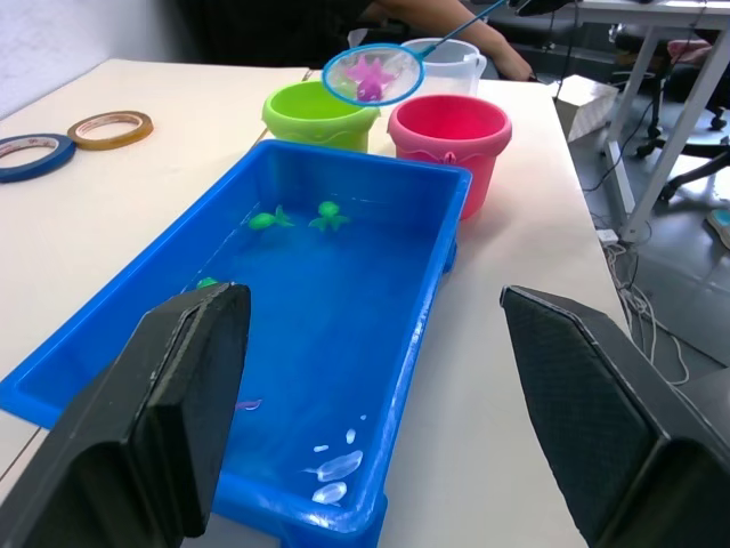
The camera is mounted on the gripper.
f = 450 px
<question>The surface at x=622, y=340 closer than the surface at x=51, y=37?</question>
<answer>Yes</answer>
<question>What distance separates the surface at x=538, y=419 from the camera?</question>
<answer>Around 3.3 inches.</answer>
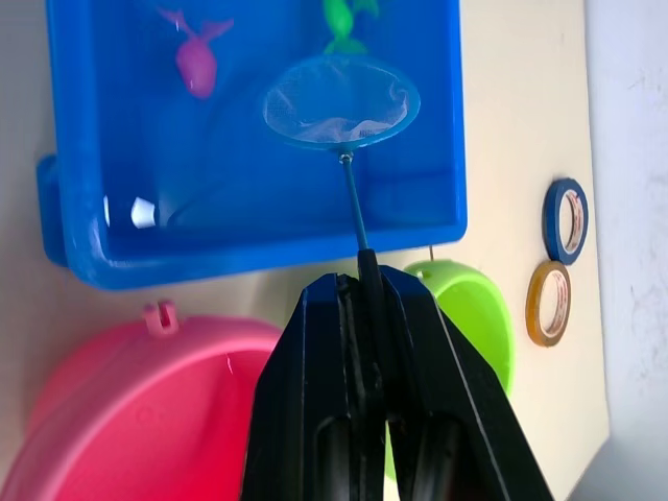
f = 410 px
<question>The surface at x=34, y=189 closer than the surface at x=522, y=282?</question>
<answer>Yes</answer>
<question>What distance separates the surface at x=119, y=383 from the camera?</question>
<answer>Around 5.5 inches.</answer>
